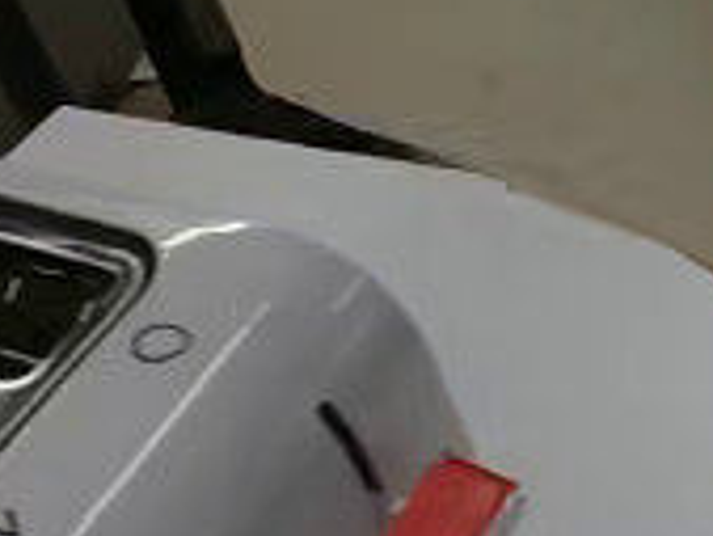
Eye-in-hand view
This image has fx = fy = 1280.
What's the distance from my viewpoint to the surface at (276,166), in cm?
73.1 centimeters
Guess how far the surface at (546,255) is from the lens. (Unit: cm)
61.7 centimeters
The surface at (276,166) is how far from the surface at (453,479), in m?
0.468 meters
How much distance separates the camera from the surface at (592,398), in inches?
21.3 inches
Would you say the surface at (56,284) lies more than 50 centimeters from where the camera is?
nope
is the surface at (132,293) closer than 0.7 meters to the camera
yep
